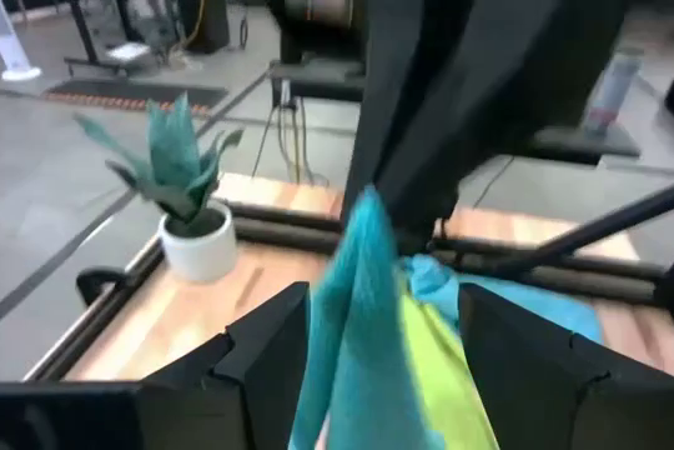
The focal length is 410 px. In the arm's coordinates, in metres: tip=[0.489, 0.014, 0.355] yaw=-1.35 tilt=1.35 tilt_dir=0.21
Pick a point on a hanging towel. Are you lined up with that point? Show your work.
Hanging towel: at (351, 314)
Going straight down, the gripper lands at: (385, 299)
Offset right in the picture ≈ -0.008 m
Offset up in the picture ≈ 0.000 m
Picture right, in the arm's axes = (cos(yaw), sin(yaw)) = (cos(-1.35), sin(-1.35)) = (0.219, -0.976)
Picture up, in the arm's axes = (-sin(yaw), cos(yaw)) = (0.976, 0.219)
Move = offset right × picture right + offset up × picture up = -0.008 × (0.219, -0.976) + 0.000 × (0.976, 0.219) = (-0.002, 0.008) m
Goal = tip + move = (0.489, 0.014) + (-0.002, 0.008) = (0.487, 0.022) m
Length of the move = √((-0.002)² + 0.008²) = 0.008 m
Lined up (within 0.02 m)? 0.008 < 0.02, so yes
